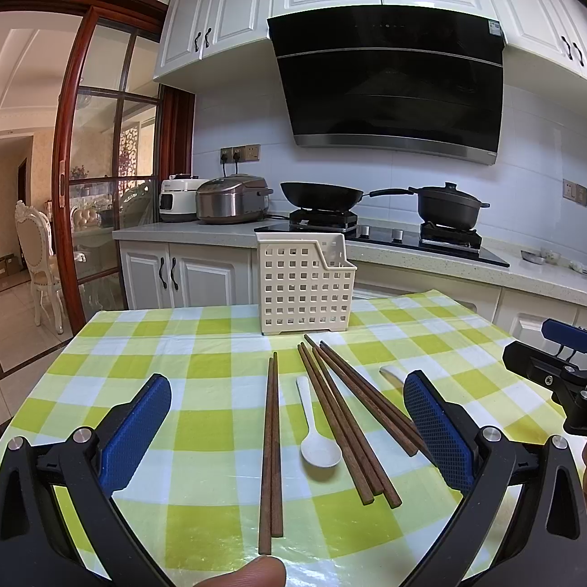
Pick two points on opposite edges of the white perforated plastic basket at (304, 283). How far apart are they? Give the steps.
Real size ≈ 14.2 cm
Opposite edges: (258, 283), (354, 280)
Size in the image = √((354 - 258)² + (283 - 280)²) = 96 px
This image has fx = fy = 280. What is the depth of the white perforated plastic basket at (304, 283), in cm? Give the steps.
Depth = focal length × real size / size in the image = 280 × 14.2 / 96 = 41.4 cm
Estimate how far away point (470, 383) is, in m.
0.30
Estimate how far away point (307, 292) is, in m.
0.41
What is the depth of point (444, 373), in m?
0.33
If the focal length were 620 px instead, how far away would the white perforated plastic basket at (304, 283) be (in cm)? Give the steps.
Depth = focal length × real size / size in the image = 620 × 14.2 / 96 = 91.7 cm
